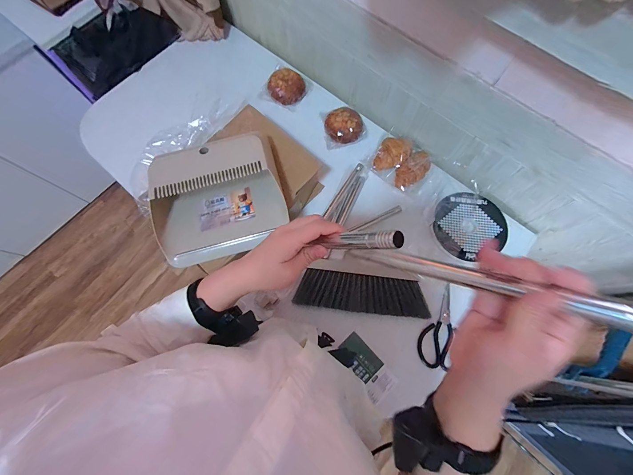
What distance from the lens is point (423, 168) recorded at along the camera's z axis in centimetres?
68.7

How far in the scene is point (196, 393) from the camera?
0.706 feet

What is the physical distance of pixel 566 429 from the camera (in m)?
0.722

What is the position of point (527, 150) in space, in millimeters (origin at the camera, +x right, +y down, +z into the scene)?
(427, -175, 563)

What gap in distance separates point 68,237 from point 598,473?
2341 millimetres

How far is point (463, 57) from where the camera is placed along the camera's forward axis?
1.692 ft

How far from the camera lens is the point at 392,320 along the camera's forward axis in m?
0.620

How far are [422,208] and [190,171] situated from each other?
1.789 feet

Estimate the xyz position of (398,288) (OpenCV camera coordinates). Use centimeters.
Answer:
(18.4, 11.6, 62.8)

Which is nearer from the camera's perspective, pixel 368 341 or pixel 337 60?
pixel 368 341

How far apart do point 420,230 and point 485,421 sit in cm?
49.5

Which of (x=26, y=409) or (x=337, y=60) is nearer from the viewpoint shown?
(x=26, y=409)

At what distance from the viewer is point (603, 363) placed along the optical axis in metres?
0.520

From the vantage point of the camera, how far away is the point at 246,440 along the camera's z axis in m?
0.201

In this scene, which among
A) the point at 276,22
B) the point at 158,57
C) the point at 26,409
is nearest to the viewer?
the point at 26,409

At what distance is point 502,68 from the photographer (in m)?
0.486

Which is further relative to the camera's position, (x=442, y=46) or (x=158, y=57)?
(x=158, y=57)

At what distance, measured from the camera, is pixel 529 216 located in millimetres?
678

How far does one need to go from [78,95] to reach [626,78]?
1.542m

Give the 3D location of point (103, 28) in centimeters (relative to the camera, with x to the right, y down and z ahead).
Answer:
(-65.7, -64.5, 85.9)

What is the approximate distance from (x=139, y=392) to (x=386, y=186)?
658 millimetres

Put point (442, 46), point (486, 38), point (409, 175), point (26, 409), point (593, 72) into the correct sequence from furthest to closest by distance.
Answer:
point (409, 175) → point (442, 46) → point (486, 38) → point (593, 72) → point (26, 409)

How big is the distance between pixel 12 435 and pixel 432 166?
79.2cm
